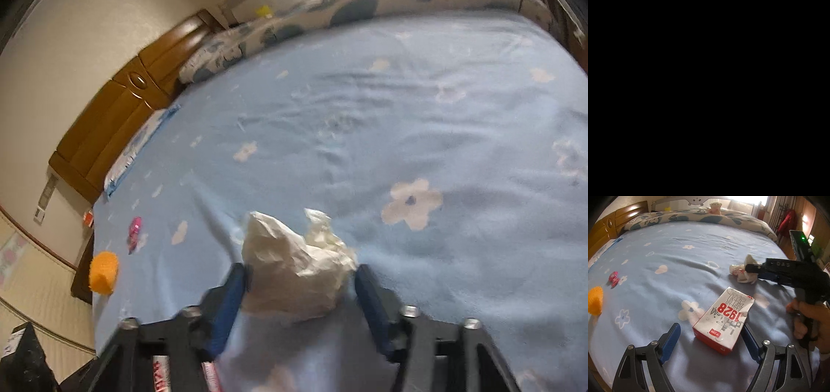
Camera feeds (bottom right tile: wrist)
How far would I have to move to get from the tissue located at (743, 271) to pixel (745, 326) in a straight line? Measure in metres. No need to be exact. roughly 0.13 metres
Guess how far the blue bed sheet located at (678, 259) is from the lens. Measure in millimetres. It's about 248 millimetres away.
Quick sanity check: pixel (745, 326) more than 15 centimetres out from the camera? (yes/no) No
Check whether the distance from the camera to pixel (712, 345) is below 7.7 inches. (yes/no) Yes
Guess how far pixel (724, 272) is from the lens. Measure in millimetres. Roughly 224 millimetres from the viewpoint.
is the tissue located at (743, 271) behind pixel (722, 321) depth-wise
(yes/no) Yes
